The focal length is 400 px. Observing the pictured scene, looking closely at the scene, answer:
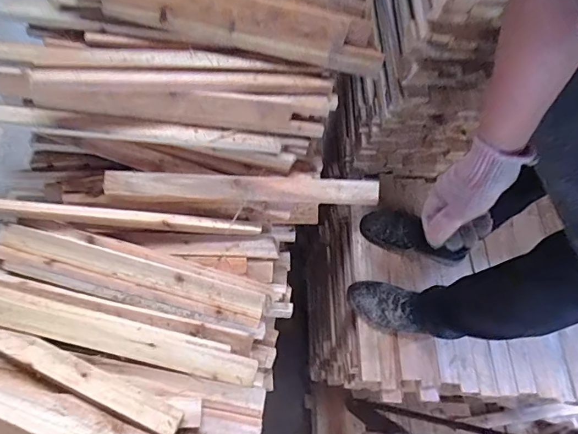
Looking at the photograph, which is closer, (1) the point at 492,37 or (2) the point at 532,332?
(1) the point at 492,37

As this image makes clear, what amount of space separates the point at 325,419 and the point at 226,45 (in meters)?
1.456

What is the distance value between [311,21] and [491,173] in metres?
0.389

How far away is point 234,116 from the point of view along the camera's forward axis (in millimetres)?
682

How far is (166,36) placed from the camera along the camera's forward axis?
0.677m

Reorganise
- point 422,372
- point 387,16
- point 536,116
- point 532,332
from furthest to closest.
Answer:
point 422,372 → point 387,16 → point 532,332 → point 536,116

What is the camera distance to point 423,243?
3.408ft

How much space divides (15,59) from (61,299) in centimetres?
42.4

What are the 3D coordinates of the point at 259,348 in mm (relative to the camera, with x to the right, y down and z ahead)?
(-63, 261, 824)

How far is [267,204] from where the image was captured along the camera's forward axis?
29.52 inches

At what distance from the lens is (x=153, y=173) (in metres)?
0.711

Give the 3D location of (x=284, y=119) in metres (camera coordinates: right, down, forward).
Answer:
(-0.010, -0.174, 0.710)

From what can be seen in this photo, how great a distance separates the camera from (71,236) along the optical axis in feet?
2.308

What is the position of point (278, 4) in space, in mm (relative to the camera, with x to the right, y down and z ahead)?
(-20, -365, 668)

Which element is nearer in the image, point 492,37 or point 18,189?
point 492,37

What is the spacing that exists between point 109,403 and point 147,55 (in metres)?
0.563

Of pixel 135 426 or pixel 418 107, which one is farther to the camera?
pixel 418 107

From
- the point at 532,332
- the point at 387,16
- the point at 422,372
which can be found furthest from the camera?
the point at 422,372

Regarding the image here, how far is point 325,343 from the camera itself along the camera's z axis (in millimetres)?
1317

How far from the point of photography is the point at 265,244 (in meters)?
0.815

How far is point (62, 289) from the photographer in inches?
27.28

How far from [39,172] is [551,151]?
0.826 m

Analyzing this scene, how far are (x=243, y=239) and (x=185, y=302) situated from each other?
0.167 m
